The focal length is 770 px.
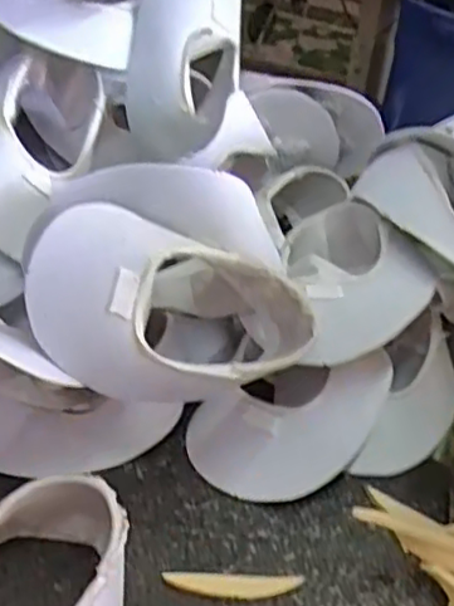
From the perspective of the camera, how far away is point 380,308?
1.529 ft

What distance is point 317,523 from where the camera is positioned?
451 mm

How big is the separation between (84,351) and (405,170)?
26.6 centimetres

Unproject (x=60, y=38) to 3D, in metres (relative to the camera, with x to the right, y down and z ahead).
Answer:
(-0.102, -0.161, 0.486)

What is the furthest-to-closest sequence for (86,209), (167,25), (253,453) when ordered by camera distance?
1. (167,25)
2. (253,453)
3. (86,209)

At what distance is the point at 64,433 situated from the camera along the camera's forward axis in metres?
0.48

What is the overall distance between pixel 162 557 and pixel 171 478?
61 millimetres

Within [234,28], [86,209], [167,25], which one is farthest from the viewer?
[234,28]

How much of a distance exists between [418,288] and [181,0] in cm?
24.1

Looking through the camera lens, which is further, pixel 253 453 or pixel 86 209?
pixel 253 453

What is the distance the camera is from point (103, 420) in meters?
0.48

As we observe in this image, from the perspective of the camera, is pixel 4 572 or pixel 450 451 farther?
pixel 450 451

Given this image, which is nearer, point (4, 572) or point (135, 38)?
point (4, 572)

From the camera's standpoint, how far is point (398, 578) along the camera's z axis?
0.43 meters

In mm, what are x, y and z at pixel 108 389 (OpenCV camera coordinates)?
(-65, 48, 420)

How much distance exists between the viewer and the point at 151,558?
1.384 ft

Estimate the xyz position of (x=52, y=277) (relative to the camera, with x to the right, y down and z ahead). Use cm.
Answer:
(-9.1, -1.3, 39.8)

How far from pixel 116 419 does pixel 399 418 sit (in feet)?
0.61

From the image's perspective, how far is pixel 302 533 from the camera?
1.457ft

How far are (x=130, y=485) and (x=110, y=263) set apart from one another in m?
0.15

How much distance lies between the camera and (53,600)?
39.5 centimetres

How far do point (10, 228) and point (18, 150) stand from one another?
4.5cm

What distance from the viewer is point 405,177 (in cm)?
54.0
